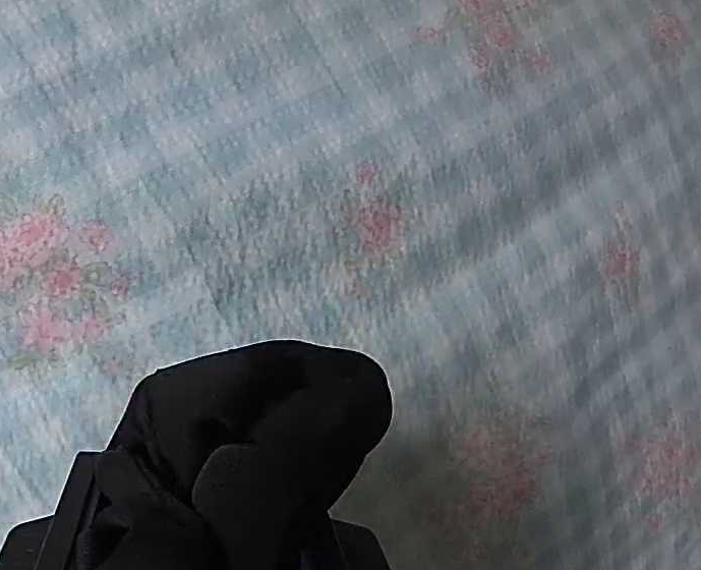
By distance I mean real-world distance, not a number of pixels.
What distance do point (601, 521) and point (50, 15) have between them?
0.254 metres

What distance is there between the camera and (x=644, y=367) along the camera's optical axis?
8.73 inches

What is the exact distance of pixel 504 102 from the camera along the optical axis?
0.628 feet

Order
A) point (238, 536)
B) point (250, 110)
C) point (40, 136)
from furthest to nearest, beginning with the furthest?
1. point (250, 110)
2. point (40, 136)
3. point (238, 536)

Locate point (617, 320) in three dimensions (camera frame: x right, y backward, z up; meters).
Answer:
(0.098, -0.214, -0.011)

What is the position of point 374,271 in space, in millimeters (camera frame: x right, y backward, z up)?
(7, -178, 4)

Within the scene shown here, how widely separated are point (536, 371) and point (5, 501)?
168 mm

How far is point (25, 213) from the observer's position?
143 millimetres

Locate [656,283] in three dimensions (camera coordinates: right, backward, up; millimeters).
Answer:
(119, -221, 2)

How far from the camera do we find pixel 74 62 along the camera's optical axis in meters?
0.145

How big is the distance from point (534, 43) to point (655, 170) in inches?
2.71

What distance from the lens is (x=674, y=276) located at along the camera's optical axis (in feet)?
0.737

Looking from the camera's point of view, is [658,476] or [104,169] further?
[658,476]

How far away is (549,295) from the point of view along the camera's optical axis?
0.201 meters

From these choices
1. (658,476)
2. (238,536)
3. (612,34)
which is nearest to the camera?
(238,536)

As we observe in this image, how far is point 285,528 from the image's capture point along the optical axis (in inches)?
3.53

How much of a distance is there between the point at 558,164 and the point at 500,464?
10.0cm

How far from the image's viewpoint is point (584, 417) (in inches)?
8.32

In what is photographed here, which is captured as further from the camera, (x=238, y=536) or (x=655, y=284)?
(x=655, y=284)

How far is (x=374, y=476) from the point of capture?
0.600 feet

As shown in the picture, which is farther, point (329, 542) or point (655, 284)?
point (655, 284)

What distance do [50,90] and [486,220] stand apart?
131 millimetres

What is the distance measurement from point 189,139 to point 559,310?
129mm
